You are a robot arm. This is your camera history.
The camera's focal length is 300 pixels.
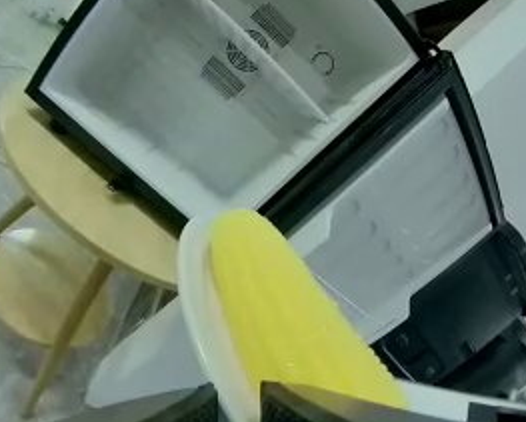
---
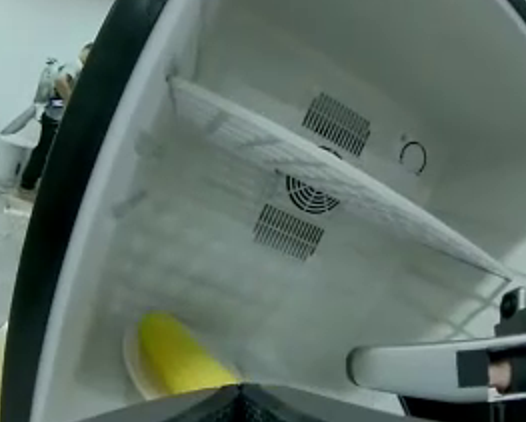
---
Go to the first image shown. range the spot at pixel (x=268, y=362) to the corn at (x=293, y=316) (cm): 2.1
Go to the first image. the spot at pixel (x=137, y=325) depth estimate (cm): 101.6
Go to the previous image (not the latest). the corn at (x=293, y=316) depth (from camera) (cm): 12.0
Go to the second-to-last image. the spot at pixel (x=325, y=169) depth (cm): 41.5
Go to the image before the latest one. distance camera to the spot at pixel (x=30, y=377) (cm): 66.7
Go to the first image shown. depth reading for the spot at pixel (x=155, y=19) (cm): 51.4
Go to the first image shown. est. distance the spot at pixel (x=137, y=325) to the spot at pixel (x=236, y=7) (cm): 104.5
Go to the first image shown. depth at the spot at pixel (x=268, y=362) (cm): 10.9
